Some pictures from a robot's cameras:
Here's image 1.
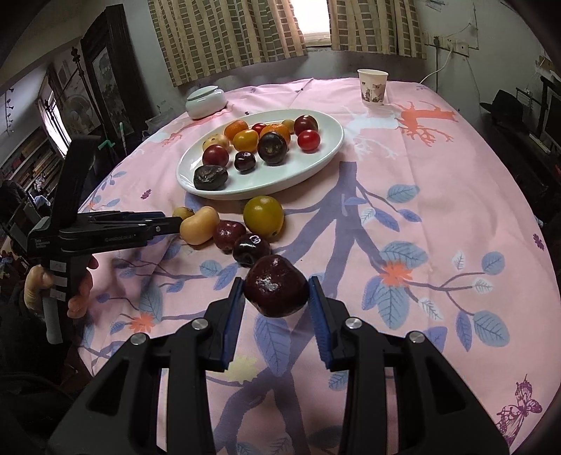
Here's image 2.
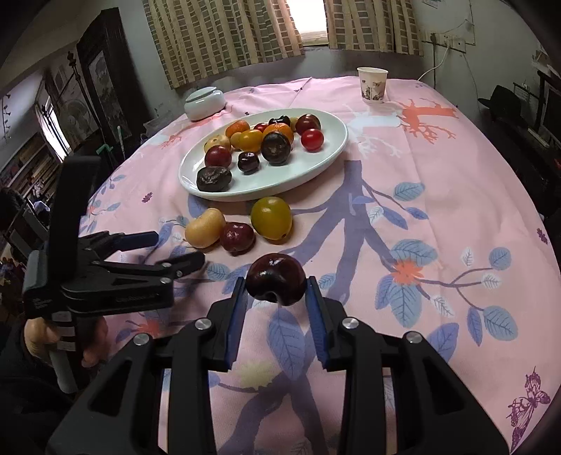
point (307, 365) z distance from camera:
12.5 cm.
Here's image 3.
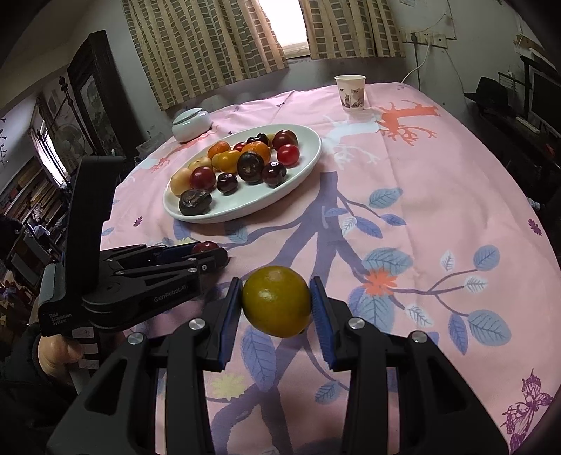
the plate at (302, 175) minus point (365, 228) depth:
3.9 cm.
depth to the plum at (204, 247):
21.0 cm.
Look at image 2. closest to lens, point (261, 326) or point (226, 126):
Point (261, 326).
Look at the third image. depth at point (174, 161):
51.0 cm.
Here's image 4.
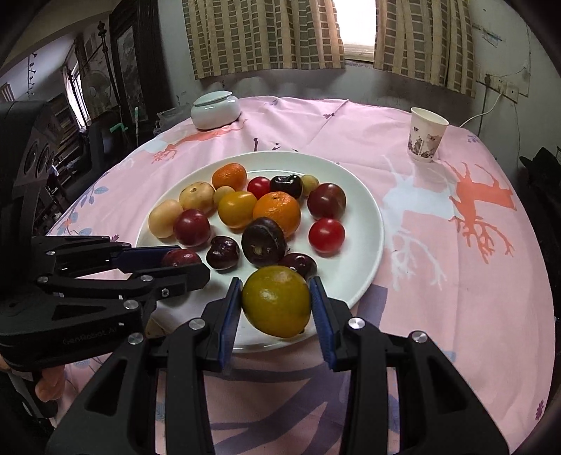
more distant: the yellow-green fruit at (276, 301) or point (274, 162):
Point (274, 162).
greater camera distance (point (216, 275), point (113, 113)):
Point (113, 113).
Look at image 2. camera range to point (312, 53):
86.5 cm.
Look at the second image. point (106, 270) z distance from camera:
11.2 cm.
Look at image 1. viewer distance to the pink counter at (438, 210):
18.1 cm.
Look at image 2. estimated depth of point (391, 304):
13.6 cm.
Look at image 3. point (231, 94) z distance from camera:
113.5 cm.
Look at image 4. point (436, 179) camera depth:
25.6 cm.
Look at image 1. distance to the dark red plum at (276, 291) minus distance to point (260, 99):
-45.9 cm.
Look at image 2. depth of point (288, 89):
57.3 cm.
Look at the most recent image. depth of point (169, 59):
108.7 cm.
